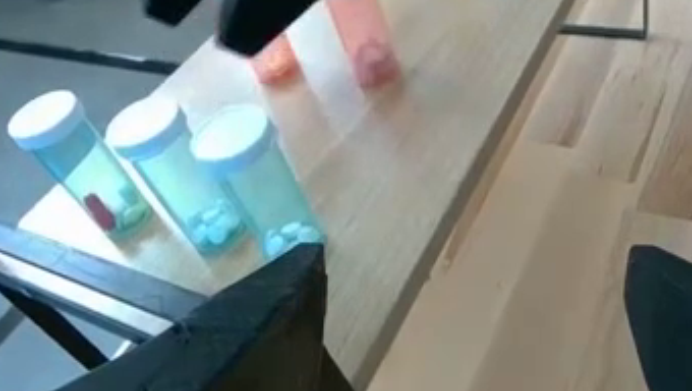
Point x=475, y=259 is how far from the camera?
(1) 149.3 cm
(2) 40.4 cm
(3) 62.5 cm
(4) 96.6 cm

2

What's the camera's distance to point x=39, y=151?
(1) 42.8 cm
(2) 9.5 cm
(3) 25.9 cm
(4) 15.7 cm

3

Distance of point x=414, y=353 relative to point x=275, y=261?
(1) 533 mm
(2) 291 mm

2

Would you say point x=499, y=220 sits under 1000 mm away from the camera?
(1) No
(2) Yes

2

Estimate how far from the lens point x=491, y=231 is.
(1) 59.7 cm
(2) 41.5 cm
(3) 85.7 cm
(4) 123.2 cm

2

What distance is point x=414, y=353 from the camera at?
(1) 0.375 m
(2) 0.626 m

1

